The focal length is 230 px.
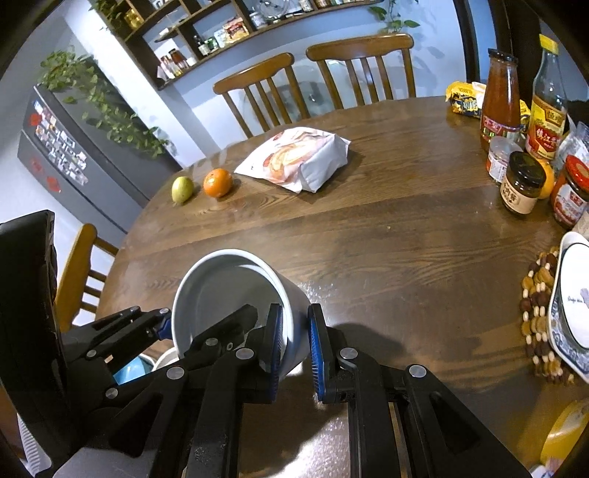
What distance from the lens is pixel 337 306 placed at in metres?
0.241

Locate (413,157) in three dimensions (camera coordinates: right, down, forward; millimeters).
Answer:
(197, -153, 309)

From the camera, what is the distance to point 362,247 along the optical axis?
0.266 meters

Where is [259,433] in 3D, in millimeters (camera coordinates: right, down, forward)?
(-36, 201, 189)

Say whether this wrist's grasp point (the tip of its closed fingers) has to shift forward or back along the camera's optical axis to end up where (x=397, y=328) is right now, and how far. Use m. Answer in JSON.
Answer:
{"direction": "forward", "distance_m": 0.073}

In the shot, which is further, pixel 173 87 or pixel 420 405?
pixel 173 87

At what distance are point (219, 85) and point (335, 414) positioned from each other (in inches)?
51.29

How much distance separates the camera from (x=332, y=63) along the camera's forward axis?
910mm

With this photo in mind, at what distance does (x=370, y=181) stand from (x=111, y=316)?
1.154 feet

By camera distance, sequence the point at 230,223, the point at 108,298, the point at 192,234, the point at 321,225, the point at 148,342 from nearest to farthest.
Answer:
the point at 148,342 → the point at 321,225 → the point at 230,223 → the point at 192,234 → the point at 108,298

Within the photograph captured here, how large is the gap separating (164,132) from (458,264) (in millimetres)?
1591

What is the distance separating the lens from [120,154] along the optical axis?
96.4cm

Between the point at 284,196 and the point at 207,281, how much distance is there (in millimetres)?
259

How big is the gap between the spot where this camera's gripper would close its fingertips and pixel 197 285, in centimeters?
6.5

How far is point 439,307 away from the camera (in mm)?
193

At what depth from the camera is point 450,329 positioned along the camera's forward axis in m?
0.177

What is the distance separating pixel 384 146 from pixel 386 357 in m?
0.335

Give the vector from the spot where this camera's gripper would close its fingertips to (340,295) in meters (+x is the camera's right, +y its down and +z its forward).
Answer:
(0.053, 0.013, 0.117)

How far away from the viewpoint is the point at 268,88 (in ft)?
3.220

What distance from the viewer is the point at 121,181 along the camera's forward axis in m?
0.999

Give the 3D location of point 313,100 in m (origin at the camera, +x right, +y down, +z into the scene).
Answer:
(0.126, -0.903, 1.135)

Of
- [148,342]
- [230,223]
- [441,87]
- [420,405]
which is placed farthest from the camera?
[441,87]

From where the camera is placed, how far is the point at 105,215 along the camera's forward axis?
1.197m

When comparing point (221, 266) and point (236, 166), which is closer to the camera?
point (221, 266)

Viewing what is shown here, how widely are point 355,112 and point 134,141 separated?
1.286 meters

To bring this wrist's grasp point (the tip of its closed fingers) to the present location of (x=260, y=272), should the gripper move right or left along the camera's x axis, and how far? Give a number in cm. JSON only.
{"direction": "left", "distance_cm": 1.9}

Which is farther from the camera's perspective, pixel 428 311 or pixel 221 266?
pixel 428 311
